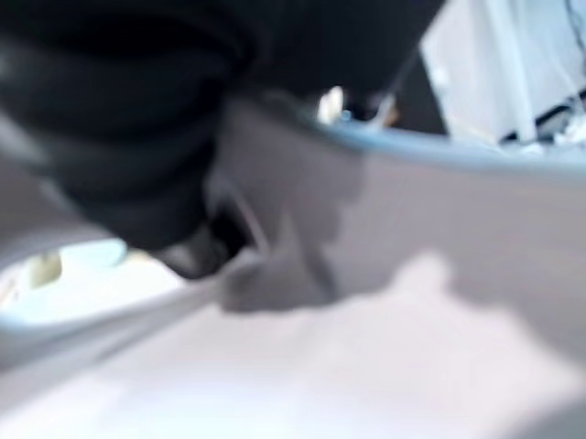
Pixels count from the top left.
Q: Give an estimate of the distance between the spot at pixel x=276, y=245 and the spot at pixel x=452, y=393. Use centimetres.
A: 6.2 cm.
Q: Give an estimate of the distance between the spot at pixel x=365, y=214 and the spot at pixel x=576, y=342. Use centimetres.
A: 5.7 cm.
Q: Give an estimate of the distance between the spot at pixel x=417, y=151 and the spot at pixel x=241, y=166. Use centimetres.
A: 5.0 cm.
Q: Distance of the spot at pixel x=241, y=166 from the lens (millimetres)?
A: 90 mm.
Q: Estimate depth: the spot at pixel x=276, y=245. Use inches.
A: 3.8 in.
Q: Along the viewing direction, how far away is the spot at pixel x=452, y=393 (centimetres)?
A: 7.2 cm.
